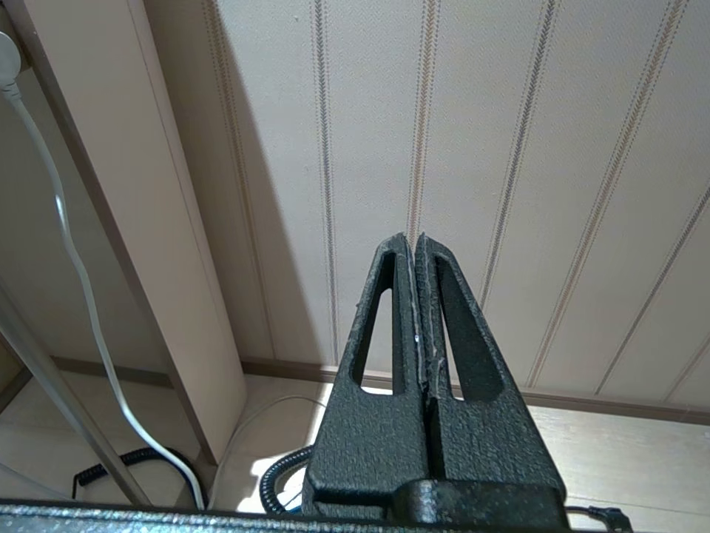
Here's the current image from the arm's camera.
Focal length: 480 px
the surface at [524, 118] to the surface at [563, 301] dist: 28.8 cm.
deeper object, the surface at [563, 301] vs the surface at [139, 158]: The surface at [563, 301].
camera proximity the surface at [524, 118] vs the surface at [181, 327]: The surface at [524, 118].
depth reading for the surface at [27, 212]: 69.5 cm.
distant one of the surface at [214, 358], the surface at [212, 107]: The surface at [214, 358].
